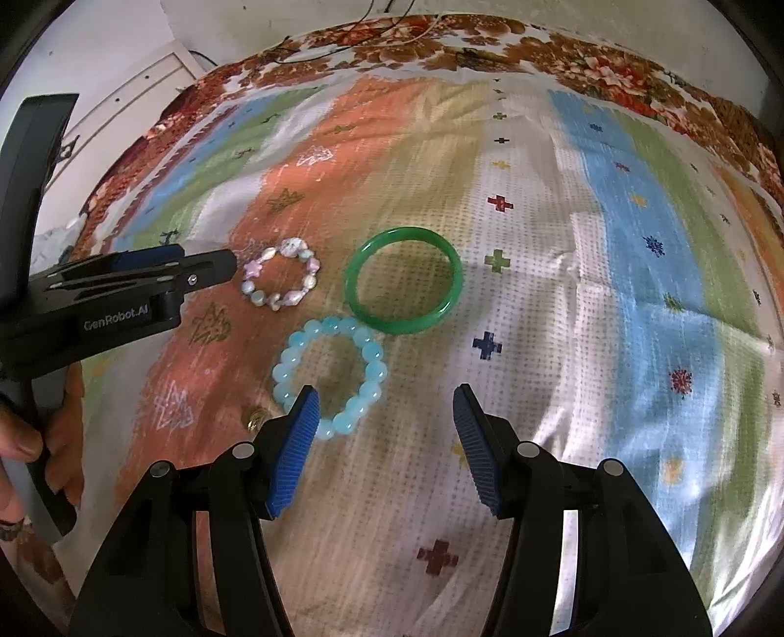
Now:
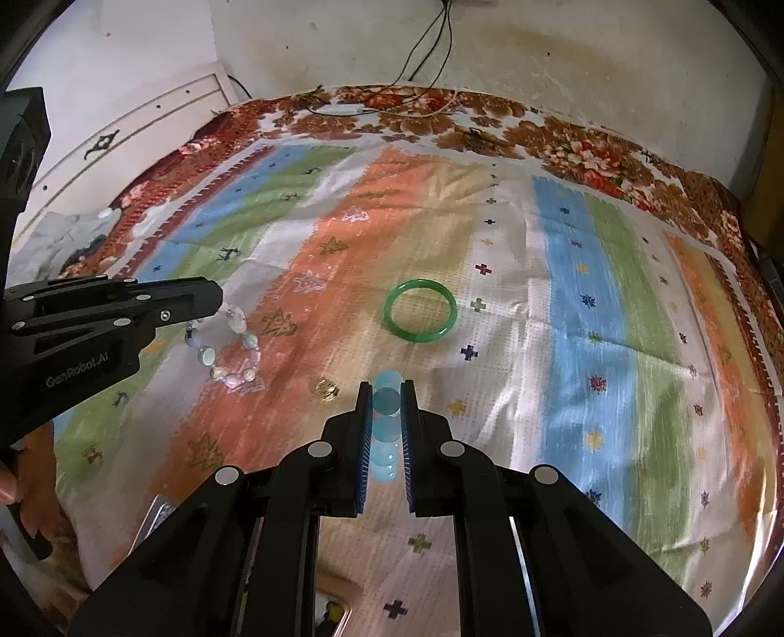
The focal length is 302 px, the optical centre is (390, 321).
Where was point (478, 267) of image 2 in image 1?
[492, 201]
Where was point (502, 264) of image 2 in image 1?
[527, 194]
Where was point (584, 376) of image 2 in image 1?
[664, 370]
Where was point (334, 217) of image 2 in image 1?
[288, 164]
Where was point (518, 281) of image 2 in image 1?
[557, 218]
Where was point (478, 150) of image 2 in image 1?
[475, 68]
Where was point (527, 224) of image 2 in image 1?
[554, 140]
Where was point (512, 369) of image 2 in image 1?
[560, 373]
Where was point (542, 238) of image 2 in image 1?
[578, 159]
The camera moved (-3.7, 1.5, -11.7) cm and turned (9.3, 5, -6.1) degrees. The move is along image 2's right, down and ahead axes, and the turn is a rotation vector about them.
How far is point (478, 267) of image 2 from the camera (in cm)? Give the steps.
Match in image 1: (492, 201)
Lens distortion: too large to triangulate
Estimated depth ~ 34.3 cm
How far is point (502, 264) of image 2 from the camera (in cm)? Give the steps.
Match in image 1: (527, 194)
Lens distortion: too large to triangulate
Estimated depth ~ 34.5 cm
